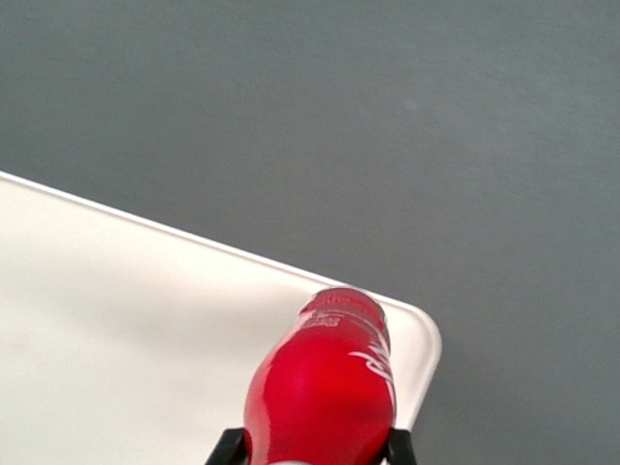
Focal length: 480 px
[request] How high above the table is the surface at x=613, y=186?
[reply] 0.00 m.
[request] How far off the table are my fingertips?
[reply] 0.22 m.
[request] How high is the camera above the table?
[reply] 0.36 m.
